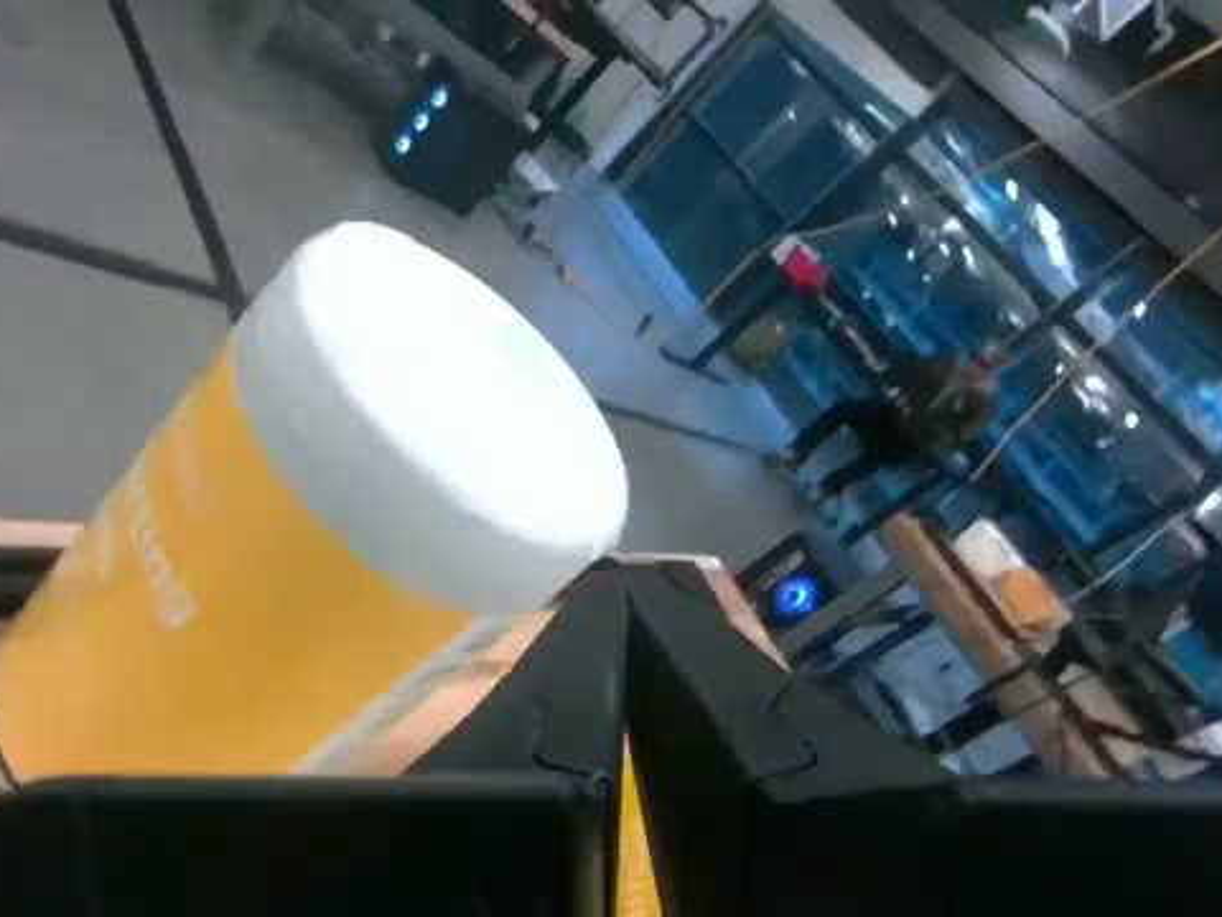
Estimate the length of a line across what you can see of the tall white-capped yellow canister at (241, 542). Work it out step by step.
True size ≈ 9.6 cm
Edges: (134, 462), (438, 690)
Size in the image = √((438 − 134)² + (690 − 462)²) = 380 px
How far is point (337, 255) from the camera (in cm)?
19.4
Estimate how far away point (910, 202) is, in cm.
406.8
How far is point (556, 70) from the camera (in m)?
3.49
